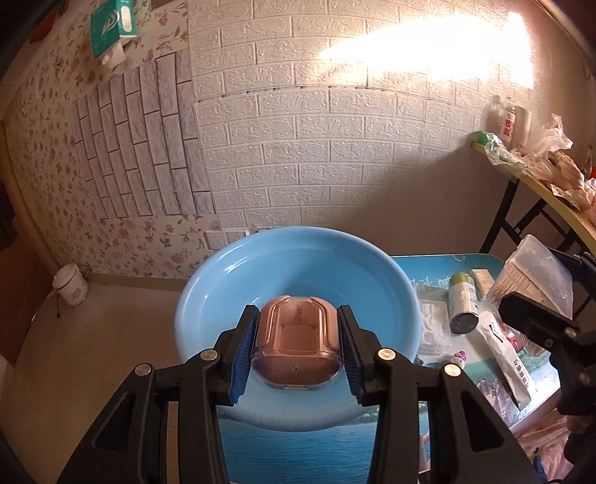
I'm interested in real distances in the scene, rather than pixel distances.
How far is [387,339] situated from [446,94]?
717mm

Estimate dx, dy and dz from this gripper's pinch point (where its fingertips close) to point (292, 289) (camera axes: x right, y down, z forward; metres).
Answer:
(-0.008, 0.019, 0.207)

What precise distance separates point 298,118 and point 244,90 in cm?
17.8

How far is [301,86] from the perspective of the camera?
1.655 ft

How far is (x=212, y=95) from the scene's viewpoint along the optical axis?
517 millimetres

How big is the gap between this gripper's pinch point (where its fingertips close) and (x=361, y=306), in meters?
0.185

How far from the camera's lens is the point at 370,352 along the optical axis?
7.9cm

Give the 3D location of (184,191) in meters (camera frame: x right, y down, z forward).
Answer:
(-0.405, -0.217, 0.729)

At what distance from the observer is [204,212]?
0.785 metres

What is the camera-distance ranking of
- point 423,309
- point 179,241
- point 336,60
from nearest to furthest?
1. point 423,309
2. point 336,60
3. point 179,241

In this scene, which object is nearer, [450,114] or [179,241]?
[450,114]

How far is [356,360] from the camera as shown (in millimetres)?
76

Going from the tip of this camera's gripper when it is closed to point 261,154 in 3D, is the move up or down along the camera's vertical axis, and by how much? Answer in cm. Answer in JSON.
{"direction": "up", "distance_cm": 33.2}

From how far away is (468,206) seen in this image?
2.297ft

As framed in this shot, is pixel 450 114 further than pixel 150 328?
No

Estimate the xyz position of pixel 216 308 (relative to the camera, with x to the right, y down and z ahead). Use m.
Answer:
(-0.101, 0.069, 0.266)

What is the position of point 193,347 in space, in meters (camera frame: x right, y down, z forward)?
(-0.100, 0.091, 0.190)

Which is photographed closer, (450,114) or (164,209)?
(450,114)

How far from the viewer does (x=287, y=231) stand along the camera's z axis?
0.320 metres

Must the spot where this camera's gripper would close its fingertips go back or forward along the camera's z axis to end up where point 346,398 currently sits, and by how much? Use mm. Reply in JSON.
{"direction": "forward", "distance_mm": 20}

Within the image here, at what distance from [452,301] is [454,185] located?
586 millimetres

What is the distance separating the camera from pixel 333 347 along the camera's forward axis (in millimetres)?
93

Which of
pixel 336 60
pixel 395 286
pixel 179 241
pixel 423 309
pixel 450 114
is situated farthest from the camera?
pixel 179 241

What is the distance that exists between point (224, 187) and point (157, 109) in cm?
37.1

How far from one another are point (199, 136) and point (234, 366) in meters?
0.720

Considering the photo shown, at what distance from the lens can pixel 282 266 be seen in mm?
329

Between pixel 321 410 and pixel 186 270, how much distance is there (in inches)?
39.62
